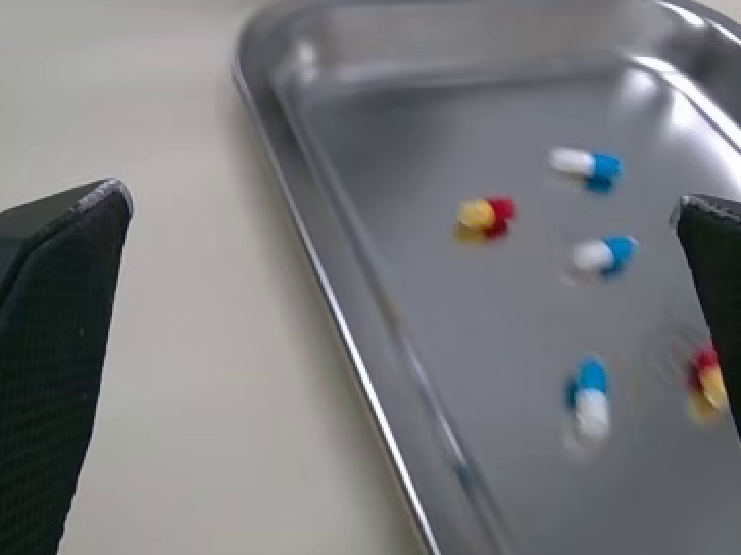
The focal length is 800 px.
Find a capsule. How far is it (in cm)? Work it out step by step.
Position in the image: (605, 256)
Edges: (572, 257), (631, 257)
Size in pixels = 631 - 572 = 59 px
Real size ≈ 1.8 cm
Depth = focal length × real size / size in pixels = 800 × 1.8 / 59 = 24.4 cm
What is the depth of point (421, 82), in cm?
28.8
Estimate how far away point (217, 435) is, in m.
0.178
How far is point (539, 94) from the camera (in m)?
0.295
